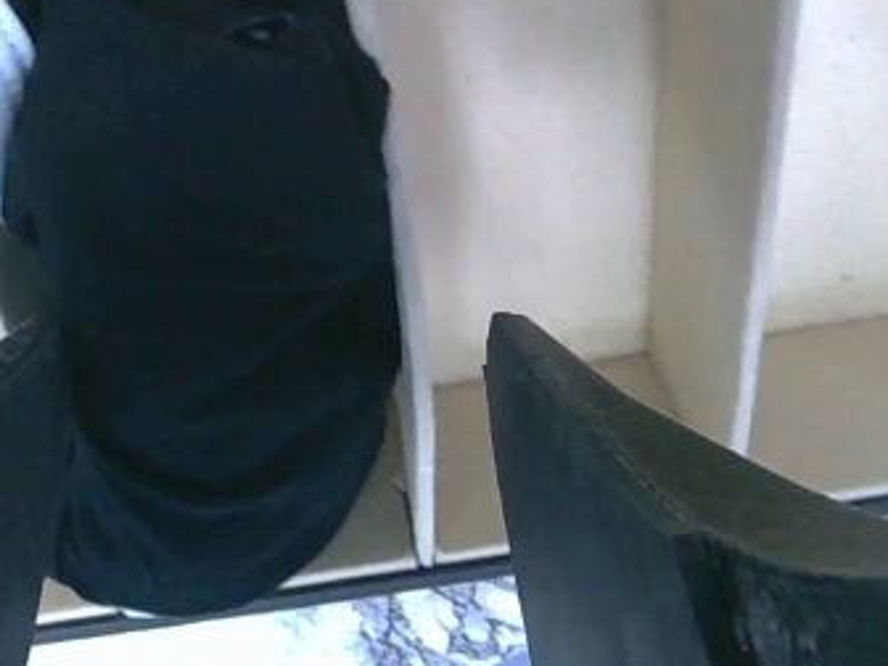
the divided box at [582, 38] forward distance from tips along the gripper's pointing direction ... 6 cm
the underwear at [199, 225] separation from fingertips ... 2 cm
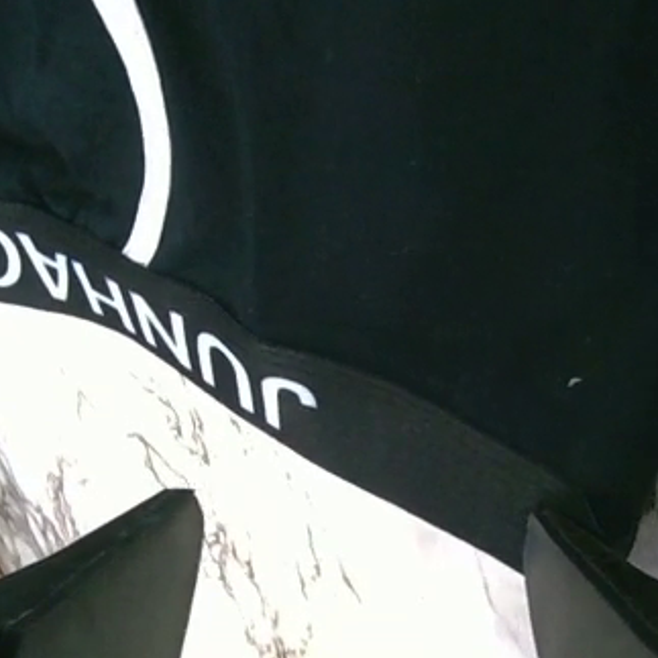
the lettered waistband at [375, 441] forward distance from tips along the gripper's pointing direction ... 2 cm
